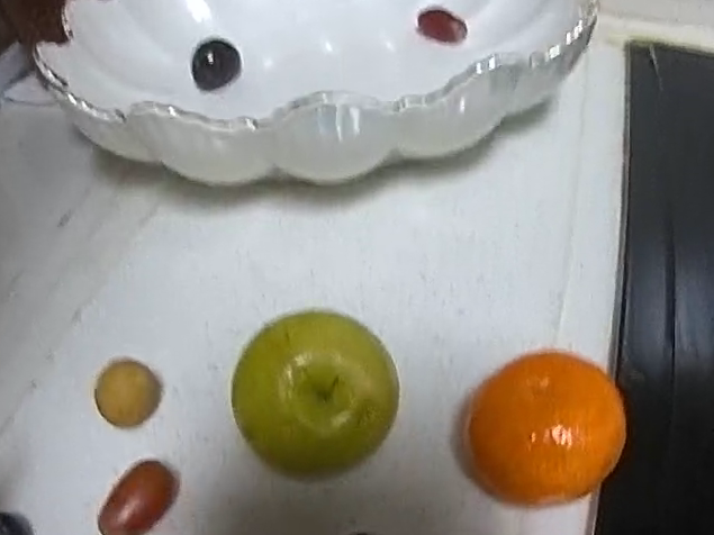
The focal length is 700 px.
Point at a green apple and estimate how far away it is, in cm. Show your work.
Pixel: (316, 391)
Opposite edges: (231, 394), (398, 394)
Size in pixels = 398 - 231 = 167 px
Real size ≈ 4.6 cm
Depth = focal length · real size / size in pixels = 700 · 4.6 / 167 = 19.3 cm
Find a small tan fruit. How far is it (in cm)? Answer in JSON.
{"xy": [127, 391], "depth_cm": 21.9}
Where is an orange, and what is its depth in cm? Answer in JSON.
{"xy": [547, 425], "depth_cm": 17.7}
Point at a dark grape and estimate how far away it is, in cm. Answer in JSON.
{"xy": [217, 63], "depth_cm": 34.1}
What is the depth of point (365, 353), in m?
0.189
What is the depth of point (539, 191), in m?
0.289
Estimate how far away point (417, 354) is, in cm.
23.9
